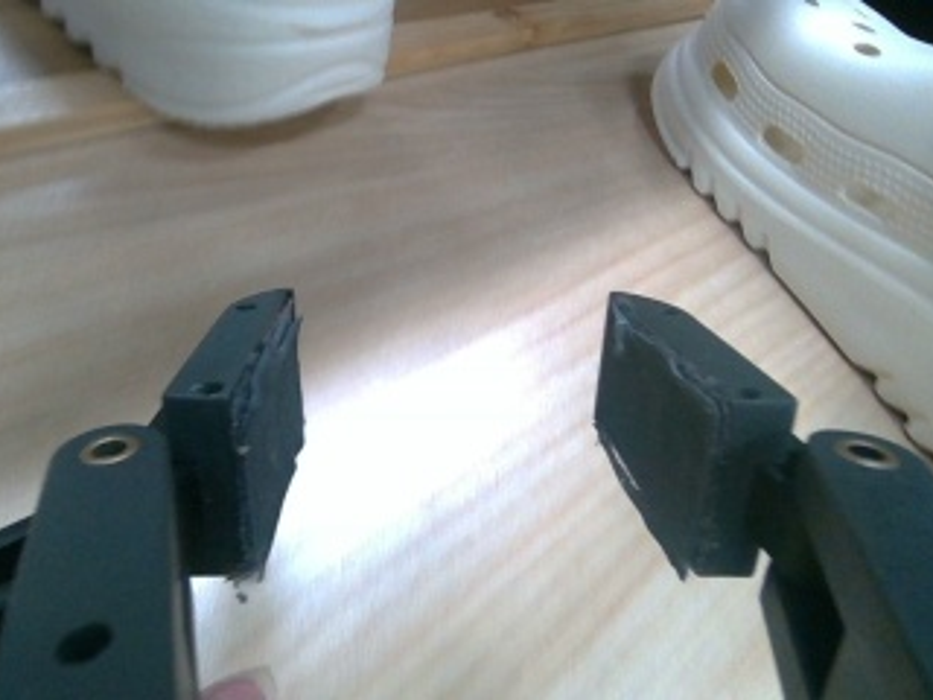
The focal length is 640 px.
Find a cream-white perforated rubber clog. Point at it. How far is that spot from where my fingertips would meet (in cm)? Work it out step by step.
Where the fingertips would meet: at (439, 322), depth ≈ 10.8 cm
Cream-white perforated rubber clog: at (228, 62), depth ≈ 17.2 cm
Forward = object depth - fingertip depth = 17.2 - 10.8 = 6.4 cm
Right of the fingertips ≈ -5.5 cm
Down from the fingertips ≈ -7.4 cm
Distance = √(forward² + right² + down²) = √(6.4² + (-5.5)² + (-7.4)²) = 11.2 cm
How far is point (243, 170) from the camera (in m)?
0.200
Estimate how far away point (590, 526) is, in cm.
15.6
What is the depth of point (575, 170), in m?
0.245
